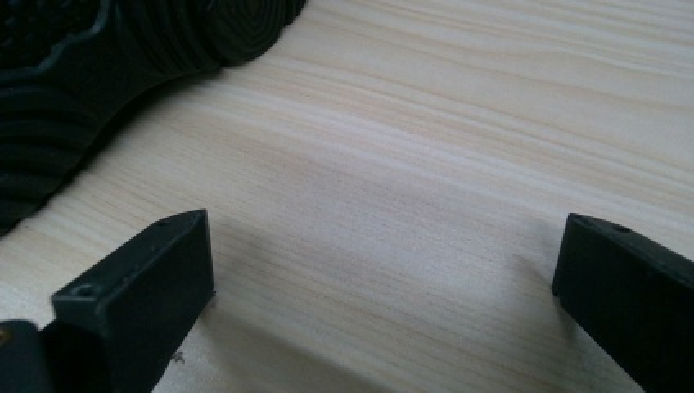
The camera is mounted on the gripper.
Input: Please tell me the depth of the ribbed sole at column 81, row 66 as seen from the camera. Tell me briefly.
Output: 9.3 cm, roughly.
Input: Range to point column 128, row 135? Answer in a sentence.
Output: Point column 128, row 135 sits about 12.2 cm away.
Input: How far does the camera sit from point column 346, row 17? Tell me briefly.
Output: 14.8 cm, roughly.
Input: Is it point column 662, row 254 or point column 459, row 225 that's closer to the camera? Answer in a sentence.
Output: Point column 662, row 254 is nearer.
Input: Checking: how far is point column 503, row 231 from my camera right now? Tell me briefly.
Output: Somewhere near 10.5 cm.
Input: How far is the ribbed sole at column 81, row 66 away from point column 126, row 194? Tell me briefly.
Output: approx 3.8 cm
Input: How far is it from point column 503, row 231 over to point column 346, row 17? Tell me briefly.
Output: Looks like 10.6 cm.
